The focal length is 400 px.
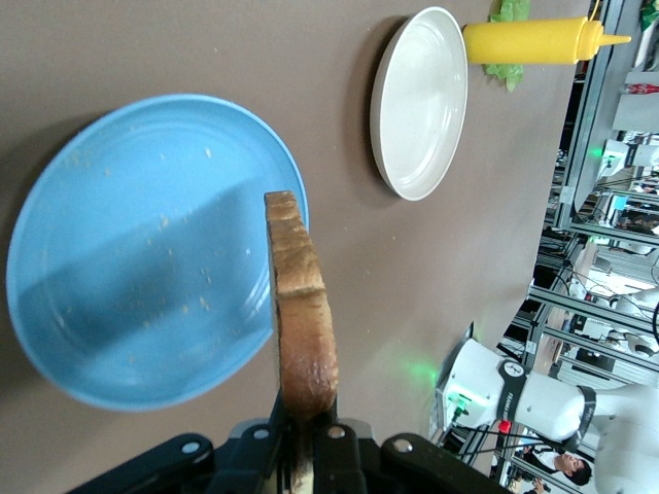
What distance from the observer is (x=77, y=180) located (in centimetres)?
19.8

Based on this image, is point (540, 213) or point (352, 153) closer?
point (352, 153)

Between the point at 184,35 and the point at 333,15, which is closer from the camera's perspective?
the point at 184,35

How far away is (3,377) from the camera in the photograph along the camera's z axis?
0.21m

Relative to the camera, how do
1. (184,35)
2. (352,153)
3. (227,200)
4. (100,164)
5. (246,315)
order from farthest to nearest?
(352,153), (246,315), (227,200), (184,35), (100,164)

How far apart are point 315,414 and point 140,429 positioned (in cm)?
22.5

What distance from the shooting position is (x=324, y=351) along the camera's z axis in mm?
123

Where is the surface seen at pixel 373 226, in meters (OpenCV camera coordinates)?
(0.048, -0.029, 0.475)

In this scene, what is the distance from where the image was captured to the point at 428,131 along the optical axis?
503mm

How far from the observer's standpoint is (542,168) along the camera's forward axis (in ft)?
3.81

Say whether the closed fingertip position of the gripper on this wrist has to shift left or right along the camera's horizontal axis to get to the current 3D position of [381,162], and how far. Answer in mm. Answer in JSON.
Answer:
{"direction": "right", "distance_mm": 60}

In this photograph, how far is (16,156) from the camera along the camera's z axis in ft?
0.63

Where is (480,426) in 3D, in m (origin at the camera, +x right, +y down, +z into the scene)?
(0.346, 0.412, 0.930)

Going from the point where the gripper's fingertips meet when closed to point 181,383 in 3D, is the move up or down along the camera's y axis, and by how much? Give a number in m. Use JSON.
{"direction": "down", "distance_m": 0.032}

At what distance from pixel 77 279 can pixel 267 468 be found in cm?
17.4

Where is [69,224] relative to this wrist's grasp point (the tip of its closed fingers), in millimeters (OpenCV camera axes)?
(-125, -76, 38)

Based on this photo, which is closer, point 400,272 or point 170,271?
point 170,271

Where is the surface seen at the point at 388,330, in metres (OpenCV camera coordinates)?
(0.083, 0.118, 0.592)

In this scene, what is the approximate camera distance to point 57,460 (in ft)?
0.80

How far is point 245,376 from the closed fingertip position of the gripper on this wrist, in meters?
0.22

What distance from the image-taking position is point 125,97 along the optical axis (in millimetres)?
222

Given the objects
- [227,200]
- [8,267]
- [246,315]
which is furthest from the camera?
[246,315]

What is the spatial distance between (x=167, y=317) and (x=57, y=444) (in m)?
0.10

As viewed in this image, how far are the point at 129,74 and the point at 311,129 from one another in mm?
158

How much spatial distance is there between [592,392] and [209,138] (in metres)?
0.89

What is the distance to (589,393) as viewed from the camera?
802 millimetres

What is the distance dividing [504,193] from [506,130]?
0.541ft
